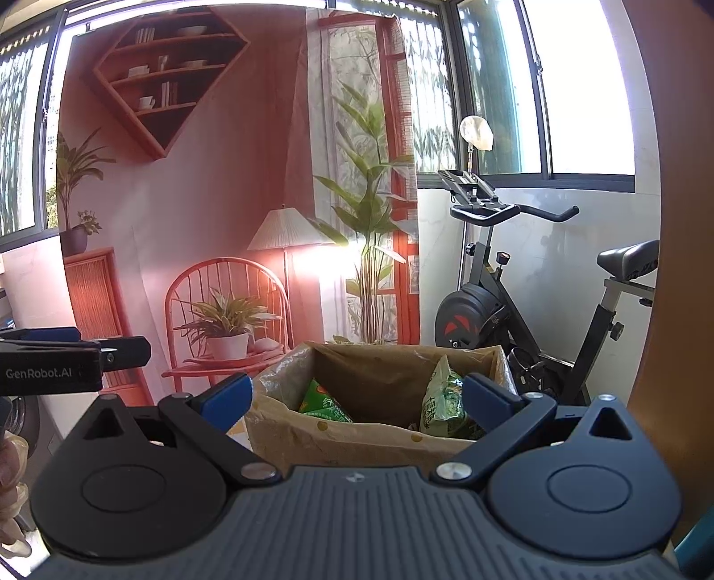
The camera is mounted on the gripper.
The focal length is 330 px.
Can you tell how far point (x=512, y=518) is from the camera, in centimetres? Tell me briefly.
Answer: Looks like 4.1 cm.
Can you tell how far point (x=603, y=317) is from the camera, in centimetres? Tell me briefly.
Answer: Looks like 79.0 cm.
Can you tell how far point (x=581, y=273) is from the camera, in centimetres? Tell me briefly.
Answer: Looks like 110.8 cm.
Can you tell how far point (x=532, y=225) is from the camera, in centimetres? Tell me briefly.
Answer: Looks like 132.3 cm.
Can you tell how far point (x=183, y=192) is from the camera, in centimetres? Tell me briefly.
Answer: Looks like 86.5 cm.
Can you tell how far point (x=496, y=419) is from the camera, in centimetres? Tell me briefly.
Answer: Looks like 9.0 cm.
